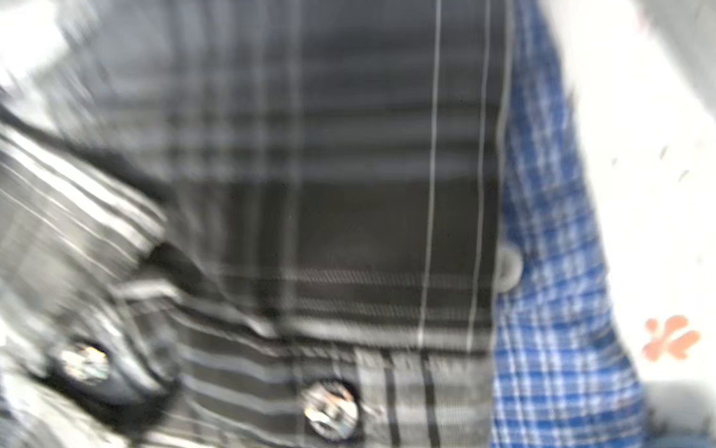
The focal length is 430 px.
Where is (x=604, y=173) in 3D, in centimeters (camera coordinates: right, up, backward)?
(7.6, 1.4, -14.1)

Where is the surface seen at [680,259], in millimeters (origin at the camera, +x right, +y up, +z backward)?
(98, -11, -139)

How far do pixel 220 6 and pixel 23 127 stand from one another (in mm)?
86

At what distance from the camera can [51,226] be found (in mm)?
142

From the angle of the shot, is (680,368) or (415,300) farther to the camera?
(680,368)

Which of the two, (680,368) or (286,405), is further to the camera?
(680,368)

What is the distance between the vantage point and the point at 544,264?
145 millimetres

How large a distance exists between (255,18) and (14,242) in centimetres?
11.5

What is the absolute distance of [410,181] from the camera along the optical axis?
0.12 meters

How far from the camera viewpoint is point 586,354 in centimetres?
14.3

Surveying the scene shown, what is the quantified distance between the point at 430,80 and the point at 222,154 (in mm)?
61

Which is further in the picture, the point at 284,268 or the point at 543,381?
the point at 543,381

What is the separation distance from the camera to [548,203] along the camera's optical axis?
143 millimetres

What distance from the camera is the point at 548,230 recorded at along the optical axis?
144 millimetres

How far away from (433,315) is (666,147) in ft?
0.28

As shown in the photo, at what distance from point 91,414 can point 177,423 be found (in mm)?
37

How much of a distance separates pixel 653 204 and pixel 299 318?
113 mm

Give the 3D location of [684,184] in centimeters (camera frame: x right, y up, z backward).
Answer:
(9.7, 1.1, -13.6)

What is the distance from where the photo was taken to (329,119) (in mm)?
117

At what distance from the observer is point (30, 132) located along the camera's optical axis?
5.68 inches

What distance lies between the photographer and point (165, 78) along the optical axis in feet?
0.42
